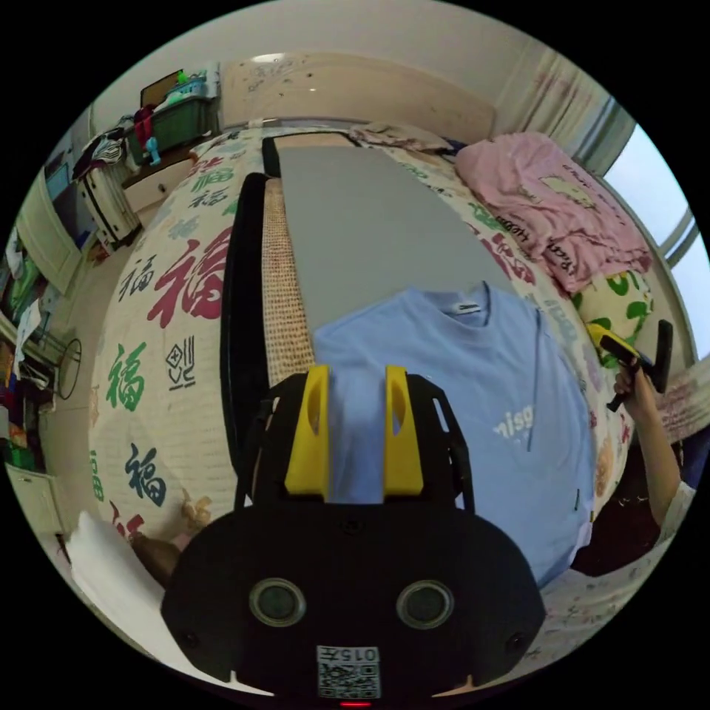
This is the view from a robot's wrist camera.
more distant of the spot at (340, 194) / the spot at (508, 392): The spot at (340, 194).
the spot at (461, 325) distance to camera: 28 cm.
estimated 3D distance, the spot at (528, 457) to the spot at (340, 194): 66 cm.
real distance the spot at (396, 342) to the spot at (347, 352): 6 cm.
